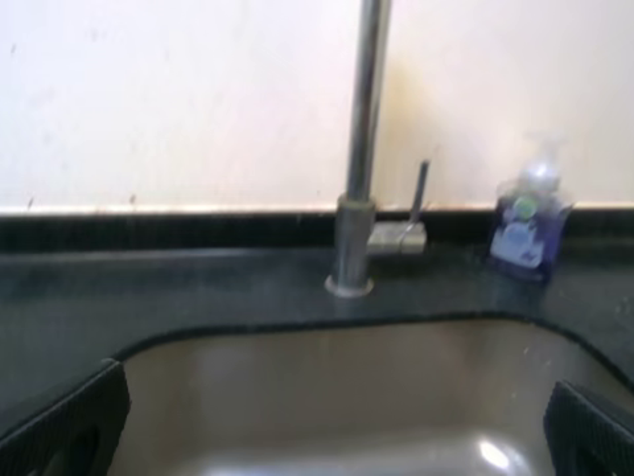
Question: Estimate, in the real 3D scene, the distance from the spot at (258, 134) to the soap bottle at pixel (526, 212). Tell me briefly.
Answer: 11.4 in or so.

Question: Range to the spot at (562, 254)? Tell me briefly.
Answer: Somewhere near 20.3 in.

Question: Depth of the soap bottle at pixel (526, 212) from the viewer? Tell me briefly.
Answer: Estimated at 17.3 in.

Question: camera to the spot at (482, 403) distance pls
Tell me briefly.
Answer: Approximately 17.0 in.

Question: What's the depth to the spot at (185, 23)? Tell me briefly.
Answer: About 16.0 in from the camera.

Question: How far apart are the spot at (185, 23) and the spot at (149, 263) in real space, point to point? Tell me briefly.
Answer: Somewhere around 9.4 in.

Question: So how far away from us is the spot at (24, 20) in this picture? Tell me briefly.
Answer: Its depth is about 15.4 in.

